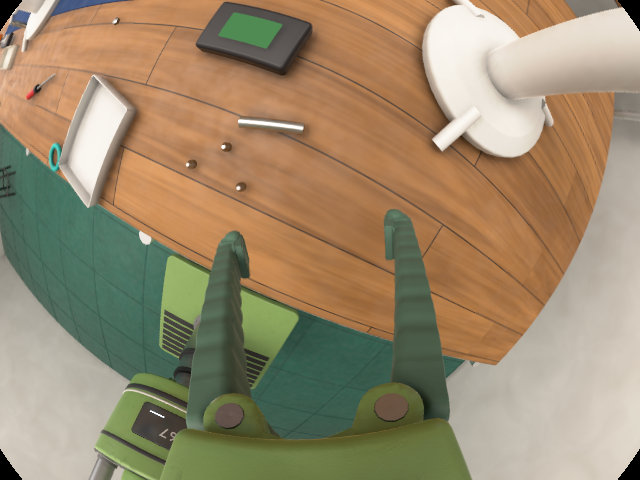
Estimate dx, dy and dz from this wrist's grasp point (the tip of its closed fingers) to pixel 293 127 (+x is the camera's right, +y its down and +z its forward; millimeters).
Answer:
(-33, -163, 76)

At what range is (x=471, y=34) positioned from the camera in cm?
21.7

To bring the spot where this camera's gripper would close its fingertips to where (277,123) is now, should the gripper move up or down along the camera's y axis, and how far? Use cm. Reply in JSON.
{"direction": "up", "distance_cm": 17.0}

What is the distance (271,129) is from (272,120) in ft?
0.046

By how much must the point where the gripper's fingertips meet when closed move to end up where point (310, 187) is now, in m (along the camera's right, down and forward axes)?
(-0.010, -0.082, 0.128)

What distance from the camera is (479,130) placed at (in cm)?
28.8

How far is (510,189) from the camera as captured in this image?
0.365 metres

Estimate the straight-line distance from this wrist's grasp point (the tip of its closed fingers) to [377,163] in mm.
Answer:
195

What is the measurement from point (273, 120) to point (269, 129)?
0.015 metres

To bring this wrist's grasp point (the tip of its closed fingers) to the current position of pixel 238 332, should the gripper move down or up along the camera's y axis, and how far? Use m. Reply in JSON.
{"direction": "down", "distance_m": 0.052}

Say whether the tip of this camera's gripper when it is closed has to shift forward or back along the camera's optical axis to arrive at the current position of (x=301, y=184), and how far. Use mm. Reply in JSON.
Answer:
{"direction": "forward", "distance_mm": 126}

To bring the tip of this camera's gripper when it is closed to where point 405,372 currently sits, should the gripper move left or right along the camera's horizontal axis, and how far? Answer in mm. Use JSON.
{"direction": "right", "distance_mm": 33}

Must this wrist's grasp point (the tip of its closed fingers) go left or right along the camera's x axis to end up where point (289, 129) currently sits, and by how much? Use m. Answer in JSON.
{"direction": "left", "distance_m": 0.040}

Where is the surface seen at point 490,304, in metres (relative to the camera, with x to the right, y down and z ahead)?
(0.443, 0.168, 0.468)

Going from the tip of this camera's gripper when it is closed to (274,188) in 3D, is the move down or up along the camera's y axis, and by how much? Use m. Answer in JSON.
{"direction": "up", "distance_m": 0.081}

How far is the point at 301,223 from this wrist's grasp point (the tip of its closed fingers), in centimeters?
15.3

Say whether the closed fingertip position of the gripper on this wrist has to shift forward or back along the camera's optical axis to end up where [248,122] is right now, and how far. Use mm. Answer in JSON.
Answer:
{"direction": "forward", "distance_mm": 70}

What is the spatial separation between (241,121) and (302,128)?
9.5cm

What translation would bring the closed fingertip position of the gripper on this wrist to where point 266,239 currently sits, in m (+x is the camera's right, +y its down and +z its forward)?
(-0.087, 0.001, 0.157)

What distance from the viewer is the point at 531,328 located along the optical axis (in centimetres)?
120.0
